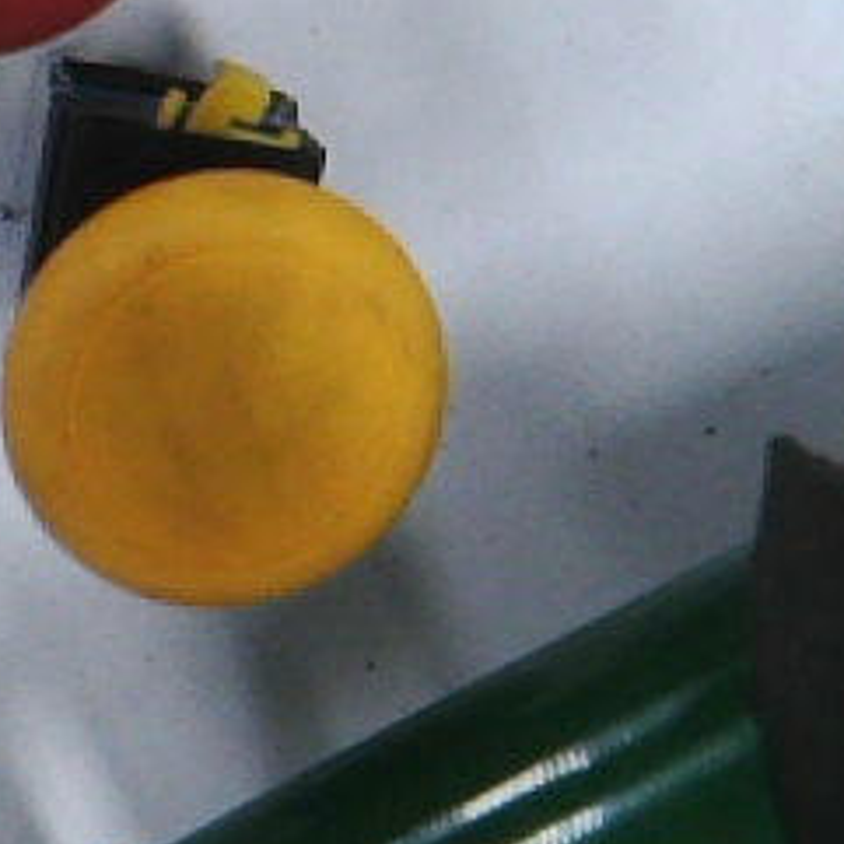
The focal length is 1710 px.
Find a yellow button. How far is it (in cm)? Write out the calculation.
Pixel: (225, 372)
Edge pixels: (5, 388), (443, 388)
Apparent size = 443 - 5 = 438 px
Actual size: about 3.7 cm
Depth = focal length * actual size / apparent size = 1710 * 3.7 / 438 = 14.4 cm
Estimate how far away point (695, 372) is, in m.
0.234
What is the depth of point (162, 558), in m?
0.146
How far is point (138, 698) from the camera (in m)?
0.229
